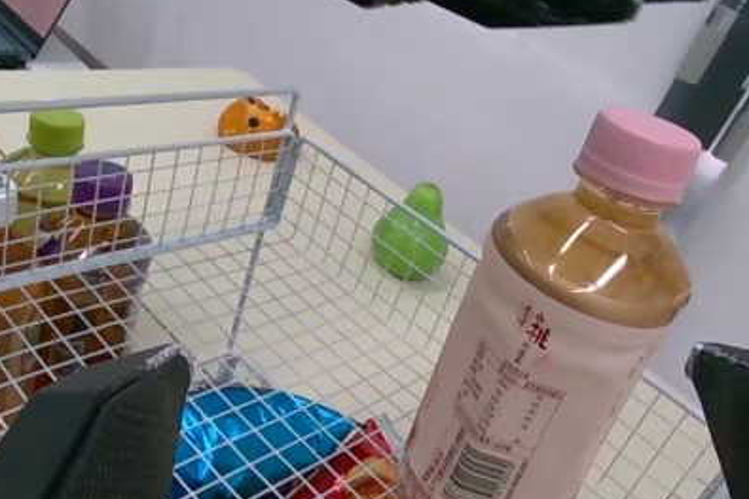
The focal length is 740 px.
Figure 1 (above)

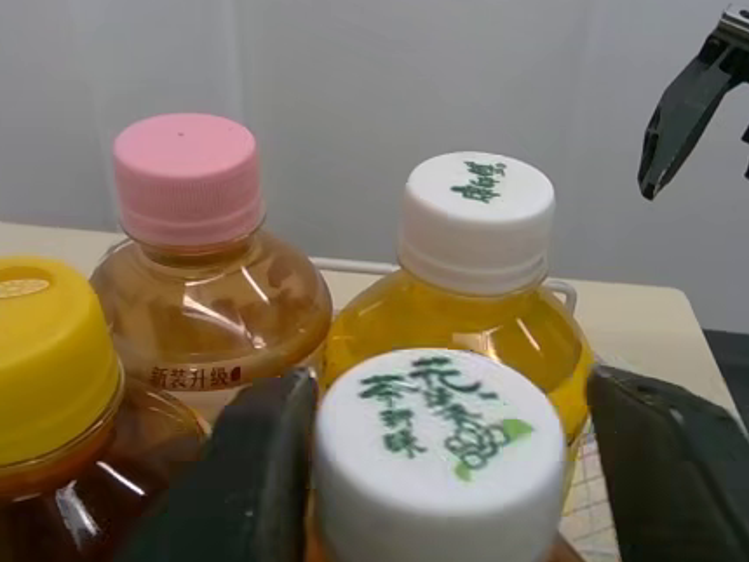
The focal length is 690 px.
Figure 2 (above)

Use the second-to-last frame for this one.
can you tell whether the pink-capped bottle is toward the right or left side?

right

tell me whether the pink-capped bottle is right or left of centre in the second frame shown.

left

